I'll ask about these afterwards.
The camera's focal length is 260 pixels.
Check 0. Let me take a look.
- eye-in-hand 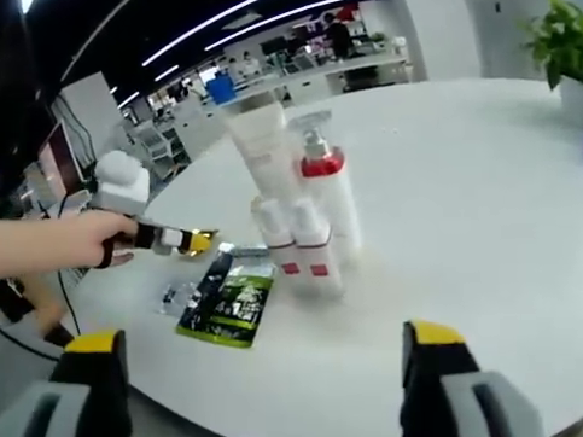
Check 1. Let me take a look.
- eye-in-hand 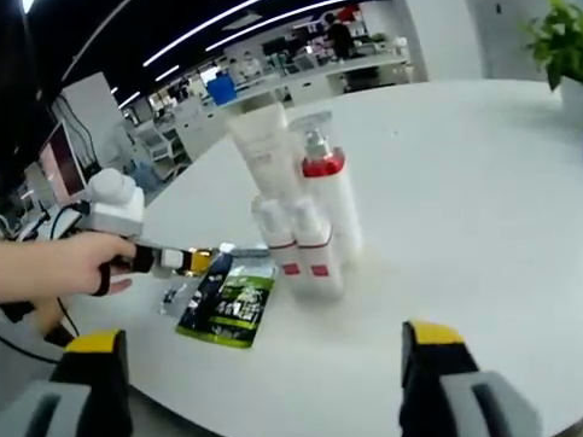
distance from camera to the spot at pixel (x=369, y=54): 2.91 m
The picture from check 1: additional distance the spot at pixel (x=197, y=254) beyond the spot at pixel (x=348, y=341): 0.10 m
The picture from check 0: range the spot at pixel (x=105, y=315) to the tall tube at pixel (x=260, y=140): 0.39 m
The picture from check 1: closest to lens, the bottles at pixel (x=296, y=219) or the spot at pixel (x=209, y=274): The bottles at pixel (x=296, y=219)
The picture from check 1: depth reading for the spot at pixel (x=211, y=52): 4.31 m
